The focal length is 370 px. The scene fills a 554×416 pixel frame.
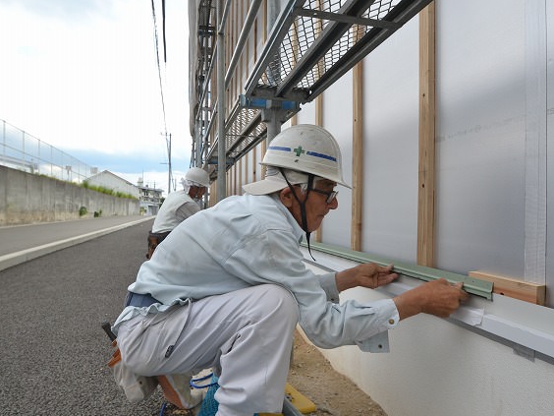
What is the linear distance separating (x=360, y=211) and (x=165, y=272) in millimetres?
1539

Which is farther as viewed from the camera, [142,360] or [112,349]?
[112,349]

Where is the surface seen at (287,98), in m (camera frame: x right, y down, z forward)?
(0.07, -0.78, 2.65)

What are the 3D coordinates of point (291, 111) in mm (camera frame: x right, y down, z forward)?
(108, -733, 2802)

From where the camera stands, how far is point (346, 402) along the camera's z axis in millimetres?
2476

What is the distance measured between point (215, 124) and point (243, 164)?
45.6 inches

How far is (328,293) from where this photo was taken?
2190 millimetres

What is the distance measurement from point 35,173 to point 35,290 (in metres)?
16.4

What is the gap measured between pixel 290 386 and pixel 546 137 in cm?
212

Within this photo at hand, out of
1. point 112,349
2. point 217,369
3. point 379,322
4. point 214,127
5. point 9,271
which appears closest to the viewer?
point 379,322

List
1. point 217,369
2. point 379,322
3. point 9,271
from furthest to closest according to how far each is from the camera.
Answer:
point 9,271 → point 217,369 → point 379,322

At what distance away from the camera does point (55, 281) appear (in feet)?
19.4

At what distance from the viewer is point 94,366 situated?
2955mm

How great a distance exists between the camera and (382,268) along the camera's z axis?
218cm

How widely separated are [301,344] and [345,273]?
1.71 m

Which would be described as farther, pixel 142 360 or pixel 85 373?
pixel 85 373

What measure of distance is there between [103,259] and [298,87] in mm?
7433

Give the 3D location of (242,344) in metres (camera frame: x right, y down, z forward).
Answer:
(-0.15, 0.59, 1.57)

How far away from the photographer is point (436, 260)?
77.7 inches

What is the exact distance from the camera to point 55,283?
5790 millimetres

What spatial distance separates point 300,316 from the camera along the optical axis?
165cm

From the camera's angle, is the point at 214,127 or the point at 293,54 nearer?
the point at 293,54

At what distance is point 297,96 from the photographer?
2664 millimetres
